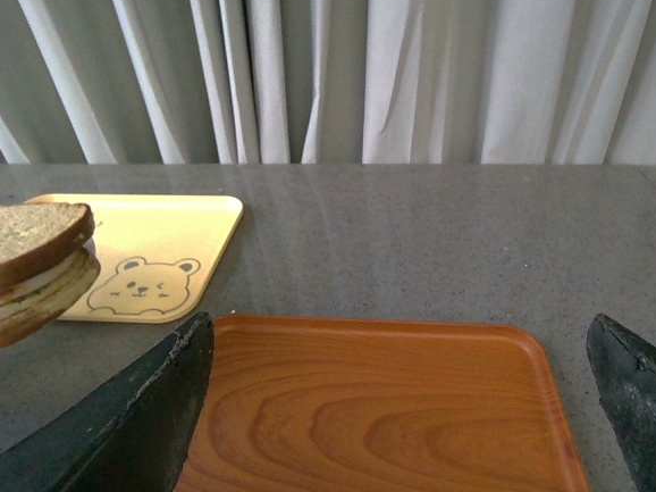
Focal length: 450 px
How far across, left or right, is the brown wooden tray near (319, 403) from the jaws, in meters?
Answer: Left by 0.043 m
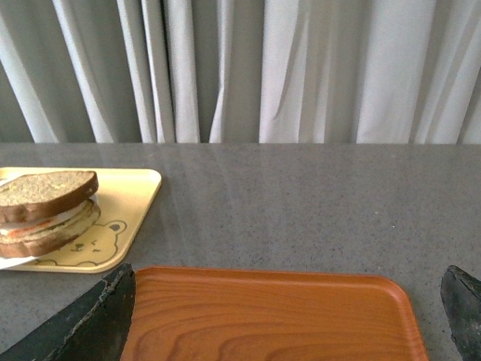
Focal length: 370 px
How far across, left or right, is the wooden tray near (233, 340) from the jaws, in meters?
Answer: Left by 0.031 m
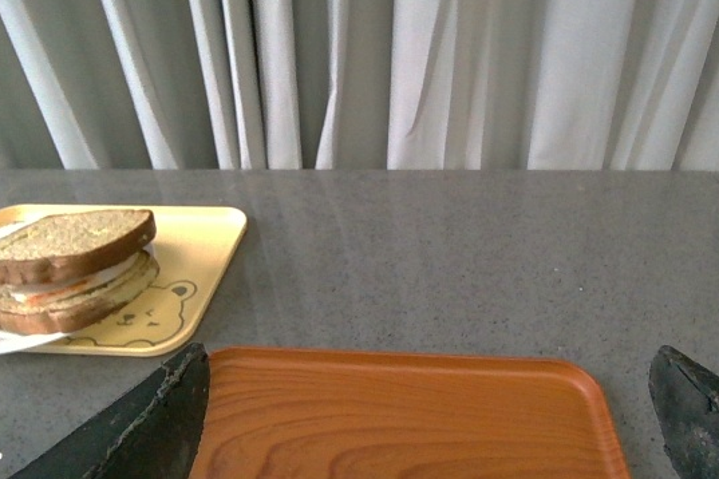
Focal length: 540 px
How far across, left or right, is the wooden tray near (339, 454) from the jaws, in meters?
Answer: Left by 0.039 m
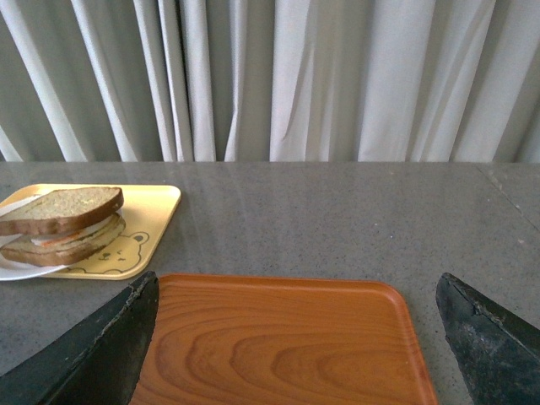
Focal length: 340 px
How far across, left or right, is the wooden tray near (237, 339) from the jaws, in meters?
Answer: Left by 0.043 m
